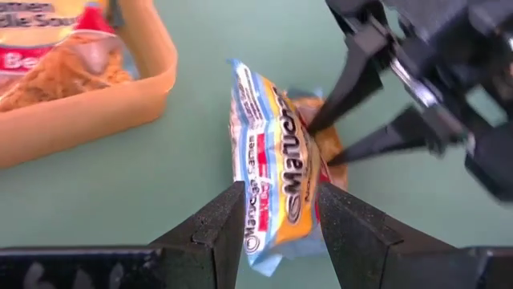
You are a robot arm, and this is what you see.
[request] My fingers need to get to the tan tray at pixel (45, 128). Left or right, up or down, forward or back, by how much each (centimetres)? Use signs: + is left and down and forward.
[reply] (13.3, -1.5, 4.6)
